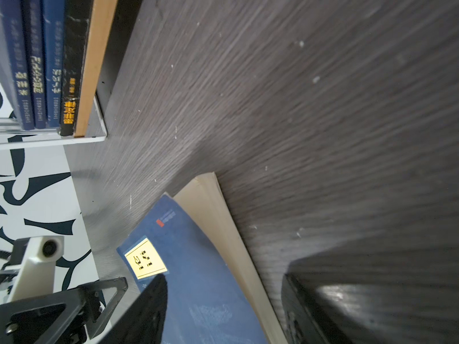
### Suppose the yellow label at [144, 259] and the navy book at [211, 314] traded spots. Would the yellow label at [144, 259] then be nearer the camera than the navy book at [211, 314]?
Yes.

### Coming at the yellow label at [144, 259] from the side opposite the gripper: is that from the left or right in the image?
Left.

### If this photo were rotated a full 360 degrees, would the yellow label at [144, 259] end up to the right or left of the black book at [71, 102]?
Right.

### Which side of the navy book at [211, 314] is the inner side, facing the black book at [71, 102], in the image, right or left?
Left.

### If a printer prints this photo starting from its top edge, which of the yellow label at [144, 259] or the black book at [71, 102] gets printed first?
The black book.

